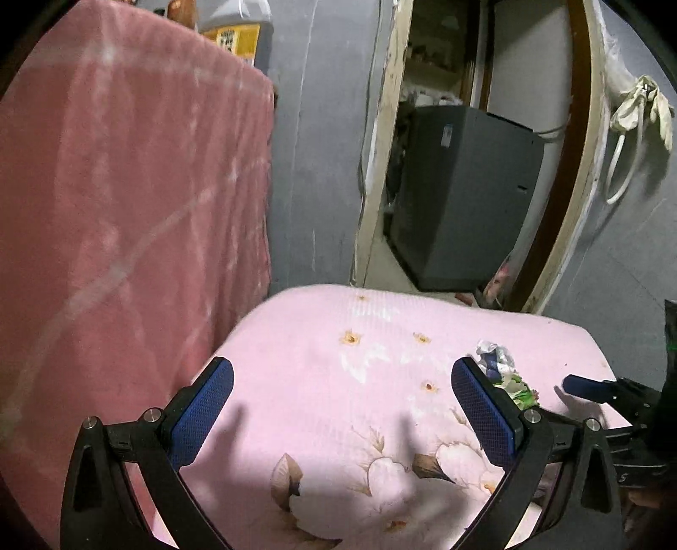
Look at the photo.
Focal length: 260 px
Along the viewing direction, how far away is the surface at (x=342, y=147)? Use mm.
474 mm

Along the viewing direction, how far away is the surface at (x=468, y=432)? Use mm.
150 mm

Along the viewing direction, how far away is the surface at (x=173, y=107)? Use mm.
108 mm

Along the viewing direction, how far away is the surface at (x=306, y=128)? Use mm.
445 mm

